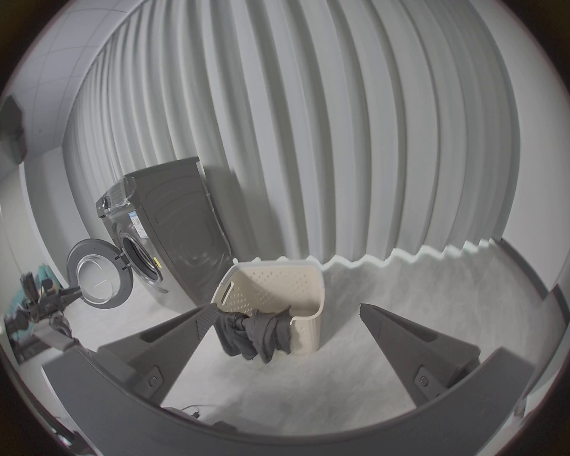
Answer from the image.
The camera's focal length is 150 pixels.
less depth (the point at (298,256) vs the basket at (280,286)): The basket at (280,286)
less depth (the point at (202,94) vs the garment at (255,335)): The garment at (255,335)
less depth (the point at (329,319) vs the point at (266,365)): The point at (266,365)
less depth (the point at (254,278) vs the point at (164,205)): The point at (164,205)
